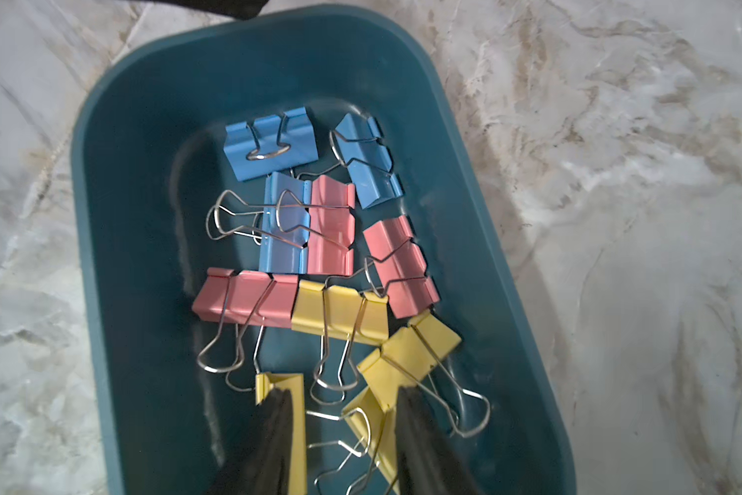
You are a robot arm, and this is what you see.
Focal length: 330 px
Give the depth of the pink binder clip at pixel x=329, y=254 relative to the camera. Answer in inches. Answer in a sentence.

The pink binder clip at pixel x=329, y=254 has a depth from the camera of 7.4 inches.

Which way, and how far, should the hand shift sideways to be centered on the pink binder clip at pixel x=329, y=254 (inches)? Answer in a sentence.

To line the gripper up with the pink binder clip at pixel x=329, y=254, it needs to move 0.4 inches to the left.

Find the depth of the yellow clip at pixel x=342, y=297. Answer in inches. Answer in a sentence.

The camera is separated from the yellow clip at pixel x=342, y=297 by 7.3 inches.

